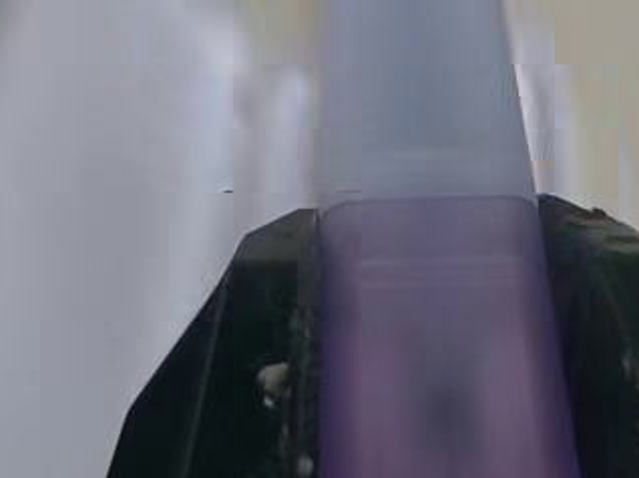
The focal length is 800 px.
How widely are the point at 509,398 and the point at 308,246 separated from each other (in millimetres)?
27

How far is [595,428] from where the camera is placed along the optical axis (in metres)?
0.076

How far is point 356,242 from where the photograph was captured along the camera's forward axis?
9.3 centimetres

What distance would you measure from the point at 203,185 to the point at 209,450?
0.560 feet

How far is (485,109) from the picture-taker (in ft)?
0.328

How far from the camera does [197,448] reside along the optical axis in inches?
2.53

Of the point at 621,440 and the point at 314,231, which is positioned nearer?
the point at 621,440

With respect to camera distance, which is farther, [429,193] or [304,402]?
[429,193]

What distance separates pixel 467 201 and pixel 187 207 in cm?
14.6

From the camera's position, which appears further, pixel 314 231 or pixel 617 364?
pixel 314 231

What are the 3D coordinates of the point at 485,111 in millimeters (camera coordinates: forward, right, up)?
(100, 21, 16)

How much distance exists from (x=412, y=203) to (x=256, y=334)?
3.0 cm

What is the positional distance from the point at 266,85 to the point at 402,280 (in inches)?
6.35

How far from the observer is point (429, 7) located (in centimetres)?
11.0

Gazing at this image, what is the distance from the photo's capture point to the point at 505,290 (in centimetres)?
8.7

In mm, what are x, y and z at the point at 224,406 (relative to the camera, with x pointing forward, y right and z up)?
(67, -8, -14)

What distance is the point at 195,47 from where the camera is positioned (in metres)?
0.253

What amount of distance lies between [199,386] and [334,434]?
0.021 metres

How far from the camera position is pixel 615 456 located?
72 millimetres

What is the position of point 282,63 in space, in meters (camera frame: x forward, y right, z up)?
(0.243, -0.011, 0.055)

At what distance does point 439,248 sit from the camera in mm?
91
